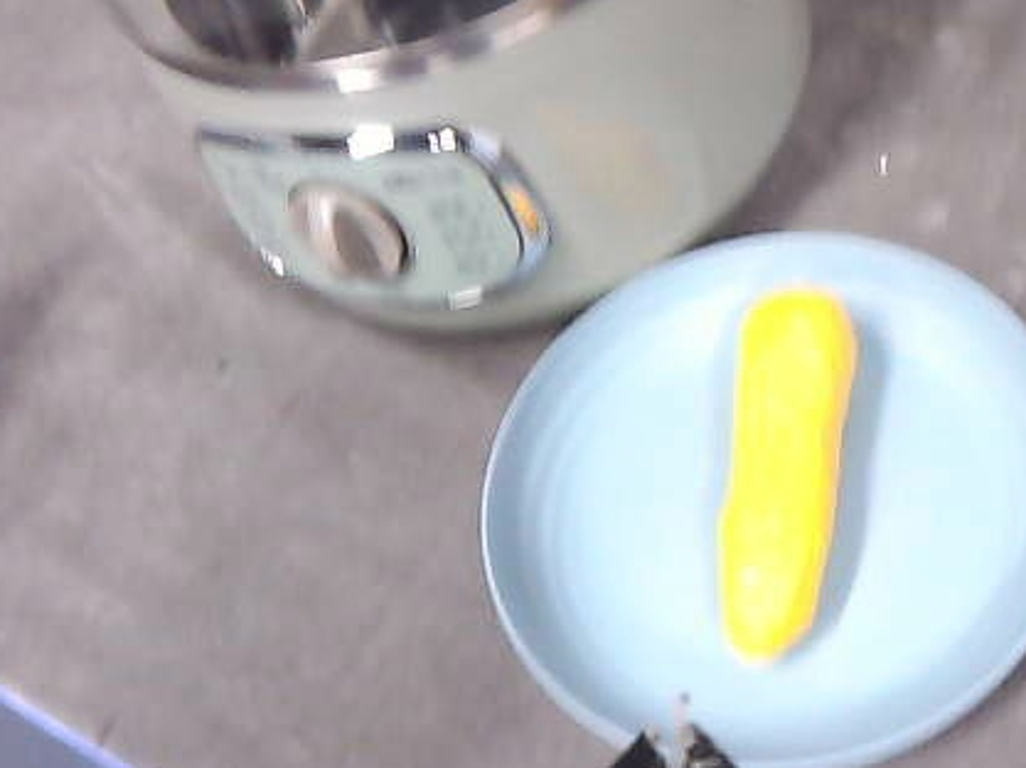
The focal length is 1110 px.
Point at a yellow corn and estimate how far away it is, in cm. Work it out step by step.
Location: (783, 471)
Opposite edges: (764, 662), (806, 287)
Apparent span = sqrt((806 - 764)^2 + (662 - 287)^2) = 377 px
Physical span: about 13.1 cm
Depth = focal length * physical span / apparent span = 1110 * 13.1 / 377 = 38.6 cm
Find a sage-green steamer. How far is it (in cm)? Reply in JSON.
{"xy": [608, 104], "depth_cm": 35.6}
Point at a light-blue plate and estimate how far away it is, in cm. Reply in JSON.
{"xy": [963, 483], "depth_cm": 37.8}
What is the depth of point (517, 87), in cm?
33.8
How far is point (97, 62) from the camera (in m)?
0.594
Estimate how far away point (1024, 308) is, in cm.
41.1
